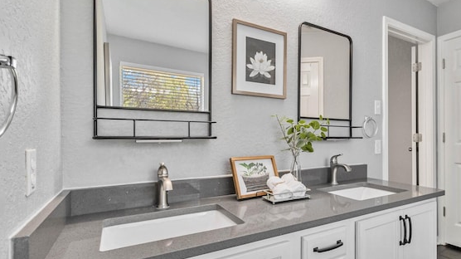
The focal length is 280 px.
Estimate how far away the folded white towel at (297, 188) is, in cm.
144.6
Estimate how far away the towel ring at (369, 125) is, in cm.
224.2
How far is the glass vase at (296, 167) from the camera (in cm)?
166.7
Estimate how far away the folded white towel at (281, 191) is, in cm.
140.0
